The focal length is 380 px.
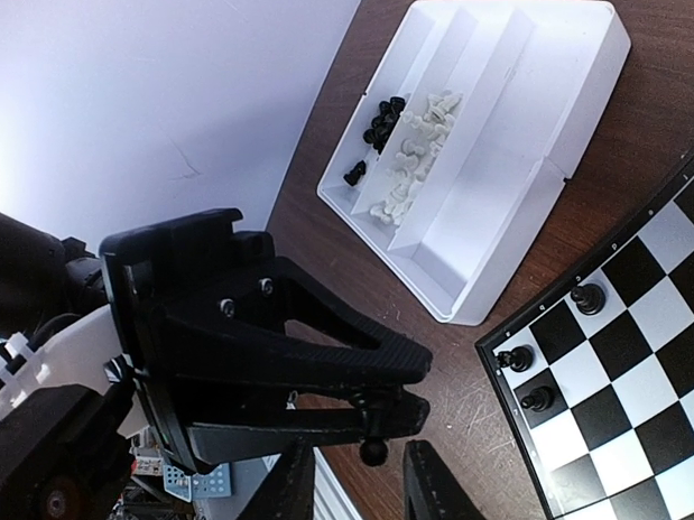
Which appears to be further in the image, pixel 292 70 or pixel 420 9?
pixel 292 70

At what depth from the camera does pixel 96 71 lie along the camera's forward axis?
0.490 m

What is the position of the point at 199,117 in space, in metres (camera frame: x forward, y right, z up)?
(0.608, -0.262, 0.252)

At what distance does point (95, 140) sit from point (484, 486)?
72.1 cm

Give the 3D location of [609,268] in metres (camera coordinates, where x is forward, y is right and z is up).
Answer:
(0.194, 0.160, -0.006)

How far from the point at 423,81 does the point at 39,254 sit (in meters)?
0.359

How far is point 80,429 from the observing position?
76 millimetres

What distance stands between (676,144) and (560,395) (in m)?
0.182

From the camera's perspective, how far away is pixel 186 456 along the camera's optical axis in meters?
0.120

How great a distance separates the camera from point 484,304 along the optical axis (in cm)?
27.1

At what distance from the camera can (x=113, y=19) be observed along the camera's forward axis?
1.533 ft

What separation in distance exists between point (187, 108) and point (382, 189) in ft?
1.373

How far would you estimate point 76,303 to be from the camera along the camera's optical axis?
0.152 m

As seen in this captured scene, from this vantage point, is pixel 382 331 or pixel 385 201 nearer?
pixel 382 331

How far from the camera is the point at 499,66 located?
28.9 centimetres

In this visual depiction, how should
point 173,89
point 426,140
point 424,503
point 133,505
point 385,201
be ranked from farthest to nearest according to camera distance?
1. point 133,505
2. point 173,89
3. point 385,201
4. point 426,140
5. point 424,503

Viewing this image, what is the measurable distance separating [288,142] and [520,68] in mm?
485

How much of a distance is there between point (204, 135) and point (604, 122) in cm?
61.1

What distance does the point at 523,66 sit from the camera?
285 millimetres

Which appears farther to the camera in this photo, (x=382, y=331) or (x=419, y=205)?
(x=419, y=205)

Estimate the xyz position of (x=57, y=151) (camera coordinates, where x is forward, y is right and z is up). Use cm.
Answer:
(51.1, -50.3, 18.6)

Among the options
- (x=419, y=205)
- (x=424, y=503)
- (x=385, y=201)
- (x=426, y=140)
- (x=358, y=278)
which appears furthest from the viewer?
(x=358, y=278)

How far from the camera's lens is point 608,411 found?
174 millimetres
